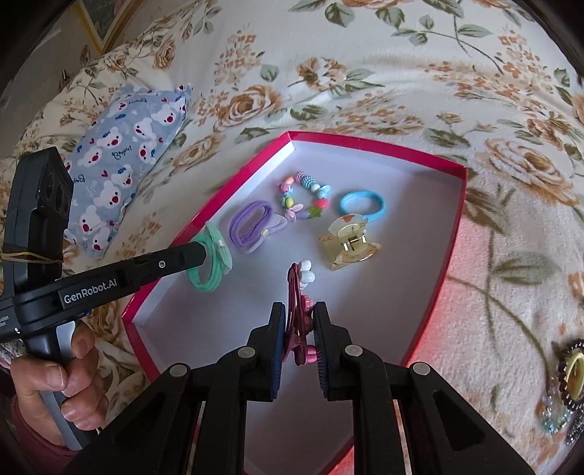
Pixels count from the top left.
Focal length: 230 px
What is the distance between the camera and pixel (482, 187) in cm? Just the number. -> 15.9
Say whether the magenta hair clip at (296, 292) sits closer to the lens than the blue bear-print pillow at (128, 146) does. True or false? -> True
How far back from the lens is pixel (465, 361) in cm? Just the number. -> 9.6
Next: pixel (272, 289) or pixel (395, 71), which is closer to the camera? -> pixel (272, 289)
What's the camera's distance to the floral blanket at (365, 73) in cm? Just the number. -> 32.6
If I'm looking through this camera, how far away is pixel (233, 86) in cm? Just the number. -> 41.6
